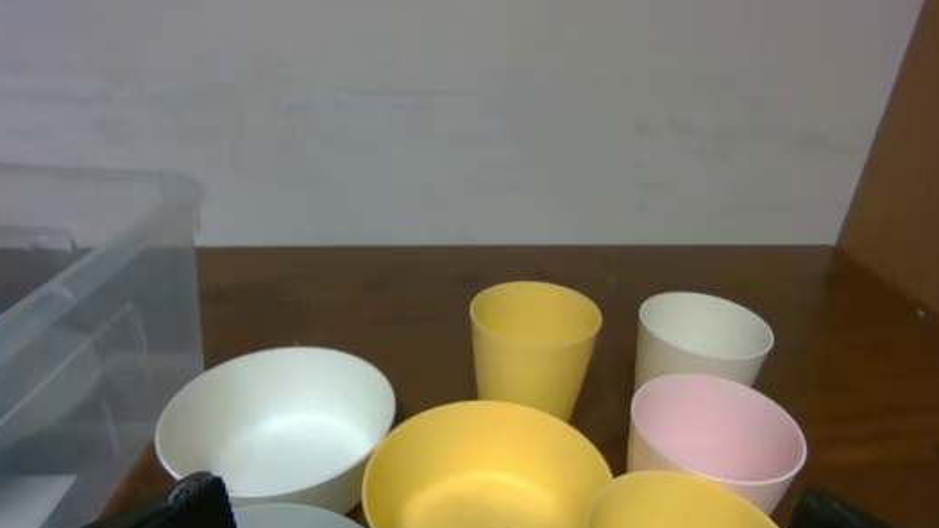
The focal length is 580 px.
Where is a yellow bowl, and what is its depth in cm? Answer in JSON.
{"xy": [483, 478], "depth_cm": 33.3}
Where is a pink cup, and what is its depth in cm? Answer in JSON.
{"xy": [714, 432], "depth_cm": 30.6}
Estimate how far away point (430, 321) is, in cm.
48.9
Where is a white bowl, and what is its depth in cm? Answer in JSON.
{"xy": [278, 423], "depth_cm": 35.6}
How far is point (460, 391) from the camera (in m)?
0.411
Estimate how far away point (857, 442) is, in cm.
39.0
